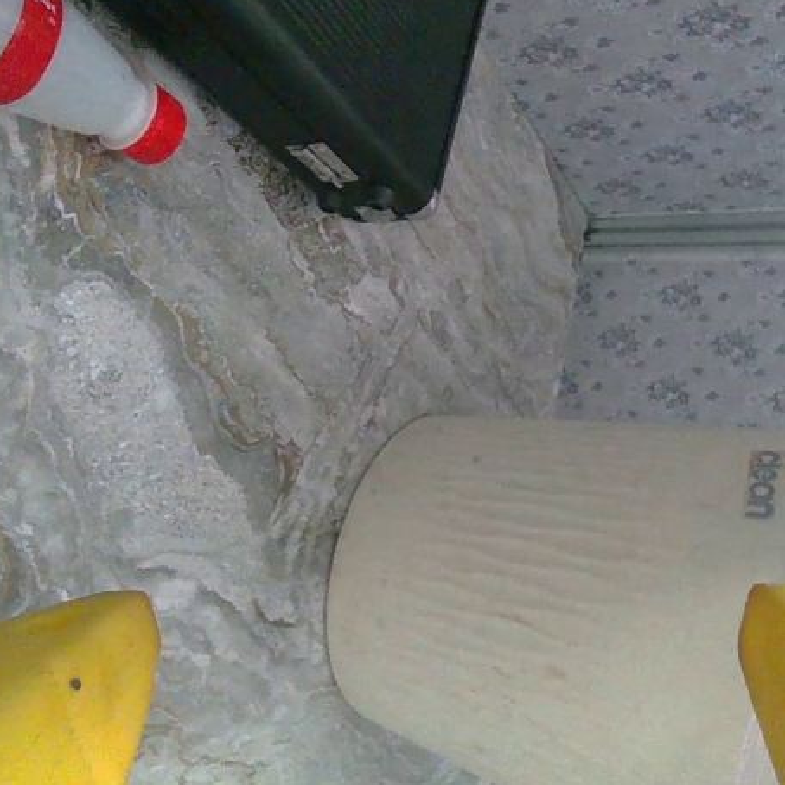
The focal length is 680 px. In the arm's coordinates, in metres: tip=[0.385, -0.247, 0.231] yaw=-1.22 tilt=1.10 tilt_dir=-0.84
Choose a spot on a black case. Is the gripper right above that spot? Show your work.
Black case: at (336, 56)
Where the gripper would land: left of the image
Error right in the image ≈ 0.163 m
Error up in the image ≈ 0.149 m
Image right, in the arm's axes = (cos(yaw), sin(yaw)) = (cos(-1.22), sin(-1.22)) = (0.344, -0.939)
Image up, in the arm's axes = (-sin(yaw), cos(yaw)) = (0.939, 0.344)
Move = error right × image right + error up × image up = 0.163 × (0.344, -0.939) + 0.149 × (0.939, 0.344) = (0.196, -0.102) m
Goal = tip + move = (0.385, -0.247) + (0.196, -0.102) = (0.581, -0.349) m
Distance to move = √(0.196² + (-0.102)²) = 0.221 m
Lined up (within 0.02 m)? 0.221 ≥ 0.02, so no
